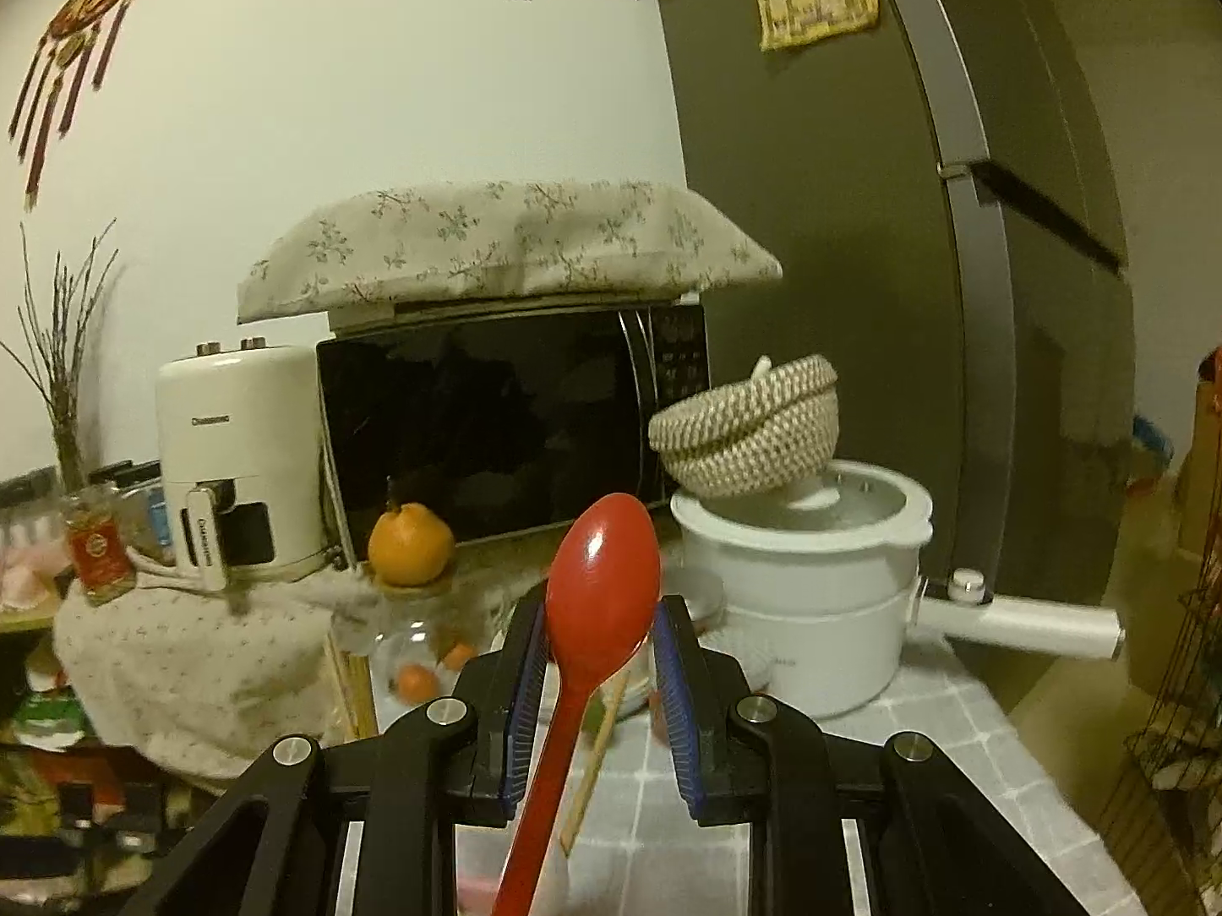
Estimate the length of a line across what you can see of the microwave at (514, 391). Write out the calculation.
True size ≈ 23.8 cm
Opposite edges: (501, 313), (539, 527)
Size in the image = √((539 − 501)² + (527 − 313)²) = 217 px
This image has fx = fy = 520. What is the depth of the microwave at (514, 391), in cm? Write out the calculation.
Distance = focal length × true size / size in the image = 520 × 23.8 / 217 = 57.0 cm
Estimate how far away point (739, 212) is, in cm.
76.7
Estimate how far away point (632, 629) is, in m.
0.12
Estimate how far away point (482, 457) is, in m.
0.54
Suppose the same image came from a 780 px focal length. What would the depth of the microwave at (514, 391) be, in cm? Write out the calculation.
Distance = focal length × true size / size in the image = 780 × 23.8 / 217 = 85.5 cm
